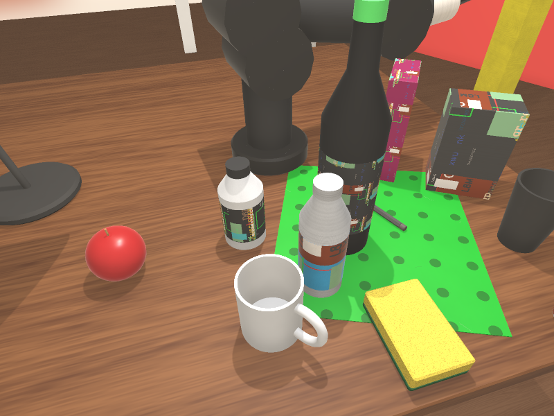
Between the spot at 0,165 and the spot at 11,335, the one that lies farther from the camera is the spot at 0,165.
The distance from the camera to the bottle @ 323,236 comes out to 36.9 cm.
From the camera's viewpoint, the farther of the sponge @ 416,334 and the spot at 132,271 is the spot at 132,271.
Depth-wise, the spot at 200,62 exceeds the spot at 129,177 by 41.9 cm.
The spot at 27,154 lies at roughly 69.9 cm from the camera.
